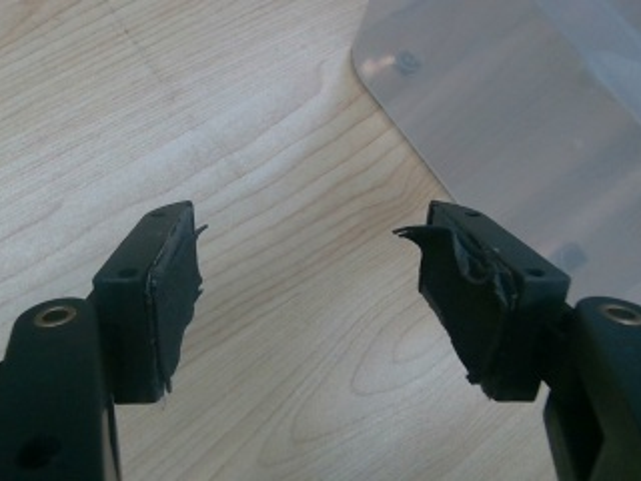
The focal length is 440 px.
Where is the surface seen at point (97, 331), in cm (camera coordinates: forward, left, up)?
(6.6, 3.6, -1.5)

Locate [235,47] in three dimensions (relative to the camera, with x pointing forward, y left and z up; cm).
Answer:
(20.4, 4.1, 9.2)

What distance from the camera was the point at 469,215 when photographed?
0.104 meters

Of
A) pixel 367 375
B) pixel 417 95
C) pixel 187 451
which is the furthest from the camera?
pixel 417 95

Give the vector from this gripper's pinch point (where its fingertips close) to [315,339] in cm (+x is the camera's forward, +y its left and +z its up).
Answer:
(6.3, 0.1, -3.3)

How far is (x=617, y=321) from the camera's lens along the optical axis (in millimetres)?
73

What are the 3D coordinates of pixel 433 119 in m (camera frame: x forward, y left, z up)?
(0.212, -0.053, 0.058)

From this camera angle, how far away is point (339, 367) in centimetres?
17.6

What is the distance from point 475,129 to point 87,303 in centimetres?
19.4

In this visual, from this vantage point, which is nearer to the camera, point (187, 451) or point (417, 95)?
point (187, 451)

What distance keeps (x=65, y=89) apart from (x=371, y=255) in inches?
6.05

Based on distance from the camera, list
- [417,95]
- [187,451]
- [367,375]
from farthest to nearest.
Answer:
1. [417,95]
2. [367,375]
3. [187,451]

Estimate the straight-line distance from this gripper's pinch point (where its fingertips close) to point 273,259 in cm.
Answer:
7.0

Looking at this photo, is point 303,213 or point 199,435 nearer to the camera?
point 199,435

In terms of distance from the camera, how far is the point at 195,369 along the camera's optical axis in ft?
0.541

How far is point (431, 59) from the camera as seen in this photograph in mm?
221

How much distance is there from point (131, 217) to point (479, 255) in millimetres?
140

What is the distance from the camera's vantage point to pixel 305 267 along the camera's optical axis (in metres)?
0.184

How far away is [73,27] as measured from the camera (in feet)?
0.624

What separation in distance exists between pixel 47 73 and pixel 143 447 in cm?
16.4

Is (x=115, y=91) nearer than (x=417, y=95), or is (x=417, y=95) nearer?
(x=115, y=91)

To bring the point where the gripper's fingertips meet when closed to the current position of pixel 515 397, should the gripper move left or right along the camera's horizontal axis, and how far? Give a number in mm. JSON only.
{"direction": "right", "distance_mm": 38}

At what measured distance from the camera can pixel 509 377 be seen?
84 mm

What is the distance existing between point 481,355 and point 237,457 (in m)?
0.113

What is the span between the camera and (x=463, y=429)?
0.180 m

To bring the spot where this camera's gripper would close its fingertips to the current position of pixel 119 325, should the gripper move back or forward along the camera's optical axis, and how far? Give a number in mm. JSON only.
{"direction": "back", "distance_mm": 41}

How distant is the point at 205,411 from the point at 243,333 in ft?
0.107
